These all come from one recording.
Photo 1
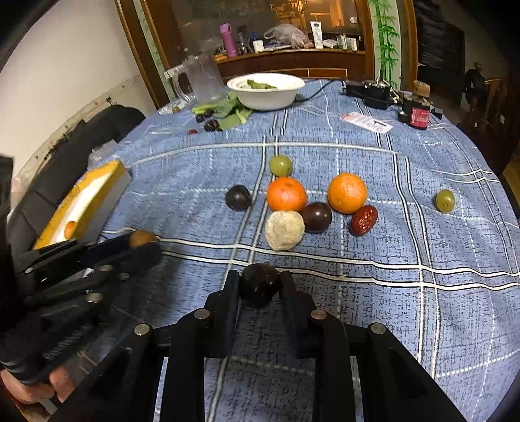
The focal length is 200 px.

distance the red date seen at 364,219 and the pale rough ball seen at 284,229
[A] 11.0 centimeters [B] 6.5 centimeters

B

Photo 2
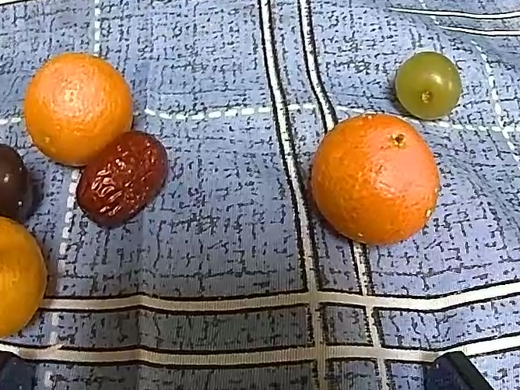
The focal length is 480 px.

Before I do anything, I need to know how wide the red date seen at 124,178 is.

2.0 centimeters

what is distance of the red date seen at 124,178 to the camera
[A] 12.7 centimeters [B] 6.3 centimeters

A

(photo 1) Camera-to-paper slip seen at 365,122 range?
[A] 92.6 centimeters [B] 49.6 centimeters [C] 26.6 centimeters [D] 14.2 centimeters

C

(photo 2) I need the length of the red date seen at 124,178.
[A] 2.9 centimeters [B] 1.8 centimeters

A

